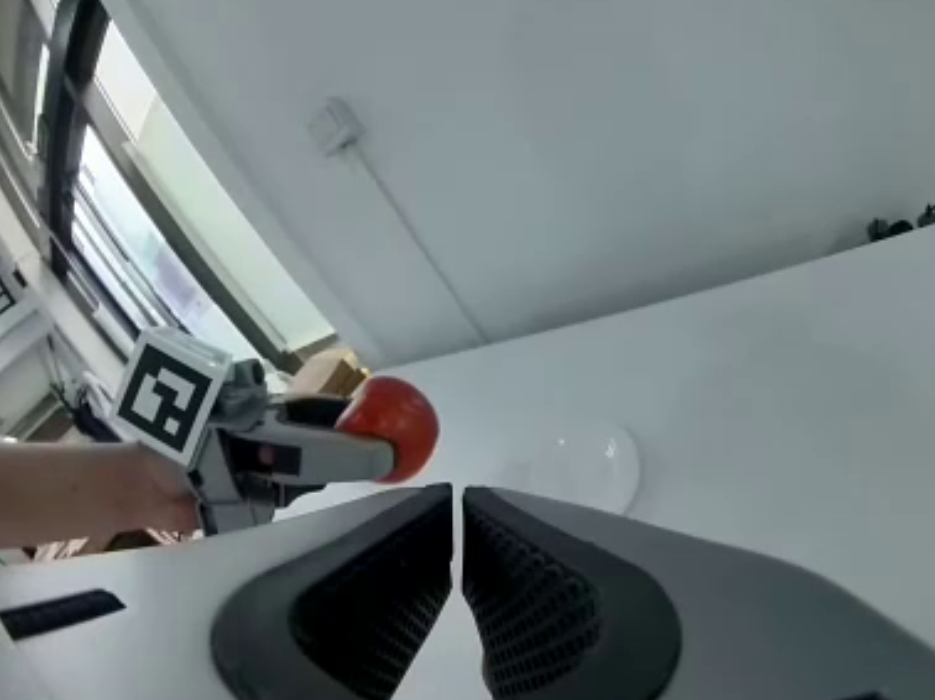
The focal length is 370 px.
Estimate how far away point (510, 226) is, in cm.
63.5
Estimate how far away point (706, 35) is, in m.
0.386
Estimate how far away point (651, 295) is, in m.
0.613
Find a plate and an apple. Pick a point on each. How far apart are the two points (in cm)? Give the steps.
Plate: pixel (570, 463), depth ≈ 37.1 cm
Apple: pixel (392, 416), depth ≈ 23.3 cm
Offset in the image plane ≈ 19.0 cm
Depth offset = 37.1 - 23.3 = 13.8 cm
Distance = √(offset in the image plane² + depth offset²) = √(19.0² + 13.8²) = 23.5 cm
